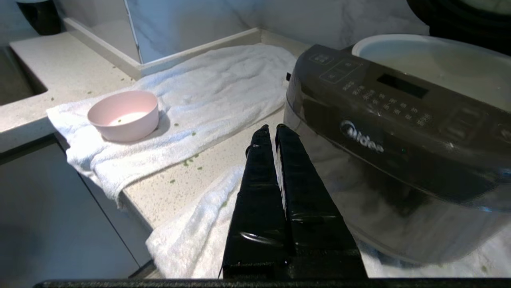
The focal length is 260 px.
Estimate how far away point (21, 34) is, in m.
0.810
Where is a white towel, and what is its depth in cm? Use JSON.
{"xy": [223, 88], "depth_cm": 59.7}
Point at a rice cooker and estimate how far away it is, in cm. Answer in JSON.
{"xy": [391, 136], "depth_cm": 19.0}
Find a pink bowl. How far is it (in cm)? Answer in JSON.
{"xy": [123, 115], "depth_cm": 49.8}
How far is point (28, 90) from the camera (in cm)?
85.0
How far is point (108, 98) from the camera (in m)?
0.478
